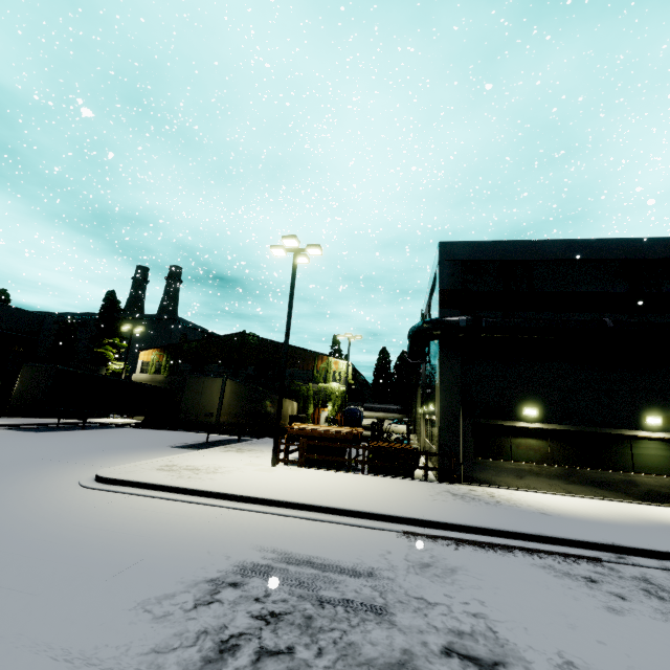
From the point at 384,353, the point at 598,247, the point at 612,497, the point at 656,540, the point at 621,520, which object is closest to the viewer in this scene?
the point at 656,540

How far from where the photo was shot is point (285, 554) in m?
6.45

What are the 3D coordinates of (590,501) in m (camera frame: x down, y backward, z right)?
(5.89, -11.81, 9.03)

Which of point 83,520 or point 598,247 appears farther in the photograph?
point 598,247

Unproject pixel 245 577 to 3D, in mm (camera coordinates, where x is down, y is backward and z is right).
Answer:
(3962, -5477, -1463)

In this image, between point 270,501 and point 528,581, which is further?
point 270,501

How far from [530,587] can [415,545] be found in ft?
7.35

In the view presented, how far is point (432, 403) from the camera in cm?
1908

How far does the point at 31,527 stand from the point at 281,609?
5.83 meters

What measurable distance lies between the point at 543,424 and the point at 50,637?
1581 cm

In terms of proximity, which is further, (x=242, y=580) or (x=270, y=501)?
(x=270, y=501)

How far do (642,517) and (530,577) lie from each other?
6972 millimetres

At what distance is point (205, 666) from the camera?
3594 mm

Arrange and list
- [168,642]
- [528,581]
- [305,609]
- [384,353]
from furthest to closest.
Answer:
[384,353] → [528,581] → [305,609] → [168,642]

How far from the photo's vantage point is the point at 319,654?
389 cm

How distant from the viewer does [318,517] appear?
27.9ft

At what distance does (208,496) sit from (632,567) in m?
10.1

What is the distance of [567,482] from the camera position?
1348 cm

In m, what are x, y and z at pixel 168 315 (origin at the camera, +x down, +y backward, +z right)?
(-3.22, -55.62, -27.73)

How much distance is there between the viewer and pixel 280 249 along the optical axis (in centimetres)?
1585

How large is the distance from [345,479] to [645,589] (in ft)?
27.0

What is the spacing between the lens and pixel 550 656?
4.14 m

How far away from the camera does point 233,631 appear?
4148mm
